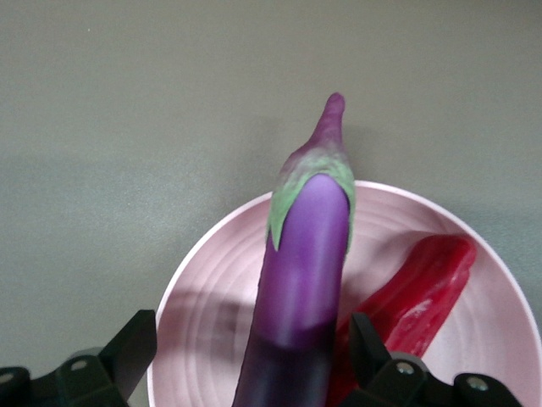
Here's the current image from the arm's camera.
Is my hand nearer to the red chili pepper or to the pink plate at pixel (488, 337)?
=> Of the pink plate and the red chili pepper, the fingertips are closer to the red chili pepper.
